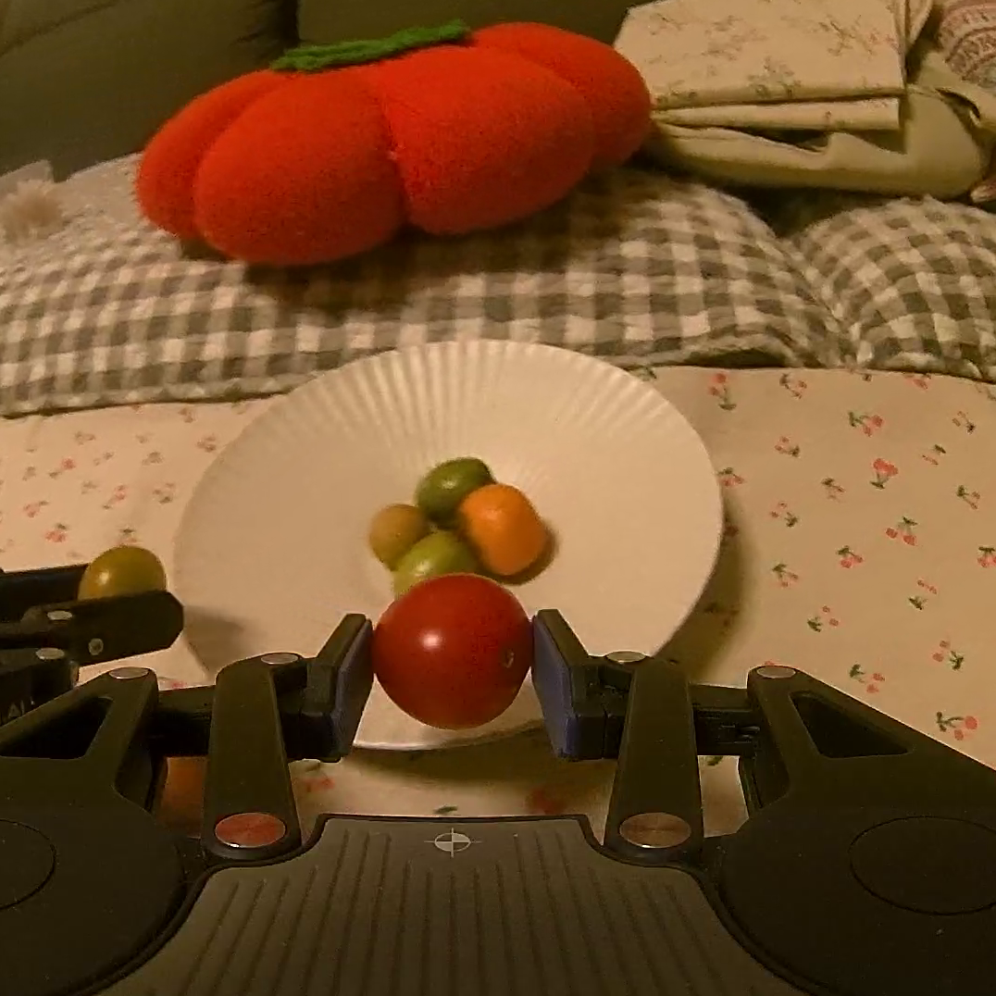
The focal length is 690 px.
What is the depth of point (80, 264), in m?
0.451
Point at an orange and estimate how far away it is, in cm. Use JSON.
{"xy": [502, 526], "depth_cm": 25.2}
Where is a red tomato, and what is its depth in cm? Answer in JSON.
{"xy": [451, 652], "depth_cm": 12.5}
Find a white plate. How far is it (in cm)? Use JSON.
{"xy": [276, 559], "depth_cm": 27.1}
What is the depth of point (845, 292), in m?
0.370
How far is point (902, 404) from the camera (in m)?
0.287
